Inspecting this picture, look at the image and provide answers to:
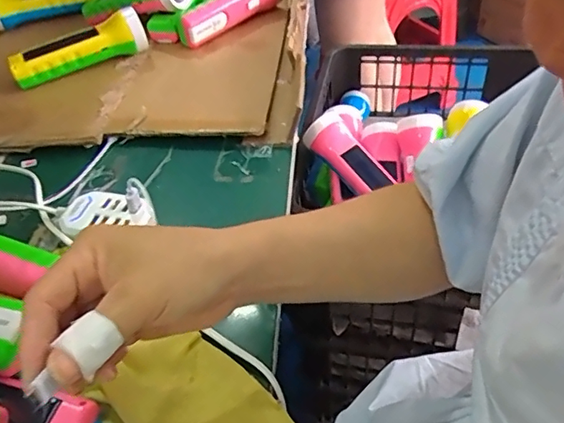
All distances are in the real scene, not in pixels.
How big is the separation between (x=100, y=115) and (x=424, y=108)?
21.73 inches

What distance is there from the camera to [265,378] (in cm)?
34.4

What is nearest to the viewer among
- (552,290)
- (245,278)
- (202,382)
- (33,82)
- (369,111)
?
(552,290)

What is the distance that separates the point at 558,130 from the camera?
25.1cm

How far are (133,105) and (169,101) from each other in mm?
39

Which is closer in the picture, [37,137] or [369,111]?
[37,137]

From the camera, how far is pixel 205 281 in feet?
0.854

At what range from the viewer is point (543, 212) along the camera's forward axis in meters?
0.243

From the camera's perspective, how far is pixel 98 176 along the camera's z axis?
50.2 cm

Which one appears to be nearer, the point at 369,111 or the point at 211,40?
the point at 211,40

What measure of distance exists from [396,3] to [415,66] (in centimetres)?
82.3

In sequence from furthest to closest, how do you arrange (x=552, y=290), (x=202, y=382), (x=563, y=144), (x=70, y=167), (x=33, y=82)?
1. (x=33, y=82)
2. (x=70, y=167)
3. (x=202, y=382)
4. (x=563, y=144)
5. (x=552, y=290)

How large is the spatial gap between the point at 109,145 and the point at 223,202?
151mm

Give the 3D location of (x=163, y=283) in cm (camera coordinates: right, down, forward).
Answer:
(-5.6, 3.4, 24.5)

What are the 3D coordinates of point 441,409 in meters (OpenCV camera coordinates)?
(0.113, 0.140, 0.370)

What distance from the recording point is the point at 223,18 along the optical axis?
66.6 cm

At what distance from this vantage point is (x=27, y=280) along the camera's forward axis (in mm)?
370

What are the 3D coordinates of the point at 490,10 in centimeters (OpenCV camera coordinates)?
(82.4, -79.5, 206.9)

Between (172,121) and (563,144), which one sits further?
(172,121)

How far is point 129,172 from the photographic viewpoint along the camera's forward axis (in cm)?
49.8

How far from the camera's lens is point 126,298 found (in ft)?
0.789

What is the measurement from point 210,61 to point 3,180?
0.277 meters
